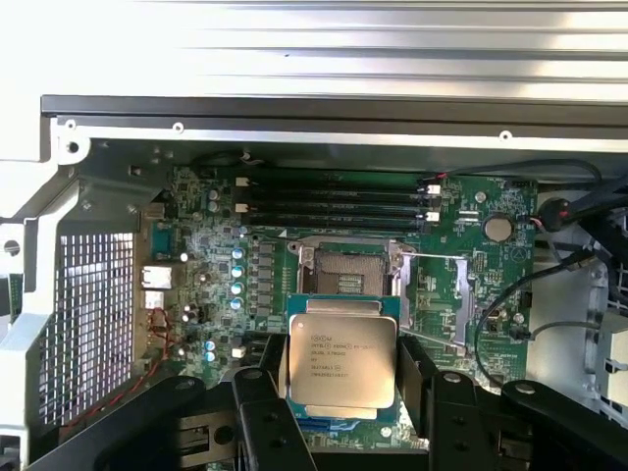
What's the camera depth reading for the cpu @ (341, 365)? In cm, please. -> Around 14.2 cm
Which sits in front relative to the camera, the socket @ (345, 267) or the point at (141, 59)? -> The point at (141, 59)
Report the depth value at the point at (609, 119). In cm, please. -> Around 15.5 cm
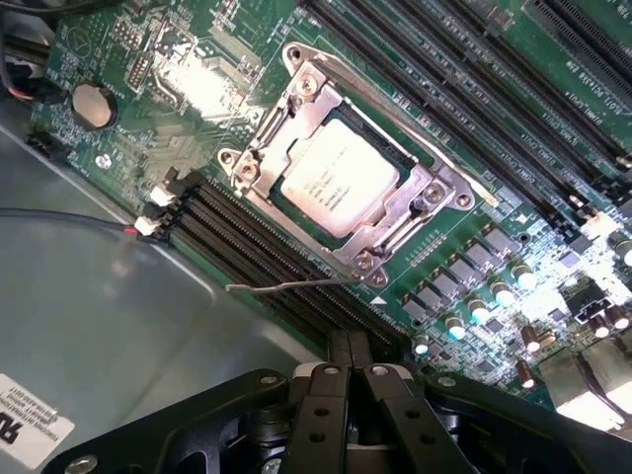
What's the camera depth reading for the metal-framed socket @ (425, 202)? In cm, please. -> Around 17.1 cm
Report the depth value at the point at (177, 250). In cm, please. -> Around 21.4 cm
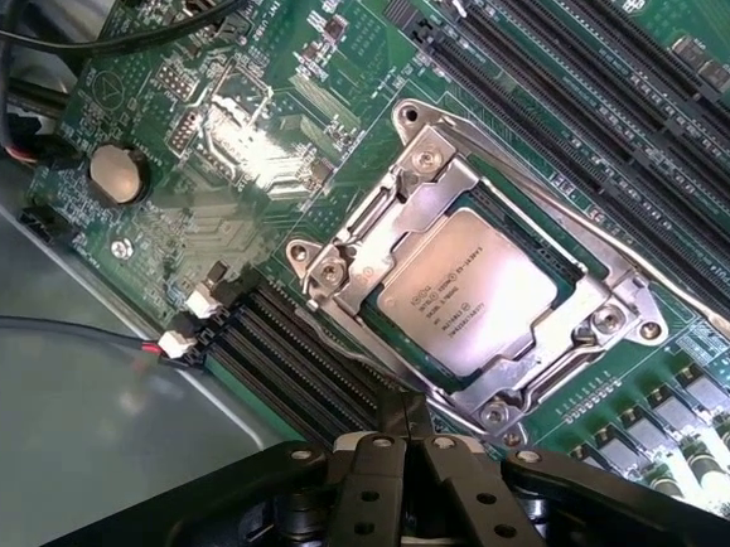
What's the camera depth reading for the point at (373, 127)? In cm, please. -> Around 14.9 cm
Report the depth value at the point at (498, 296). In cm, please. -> Around 14.7 cm
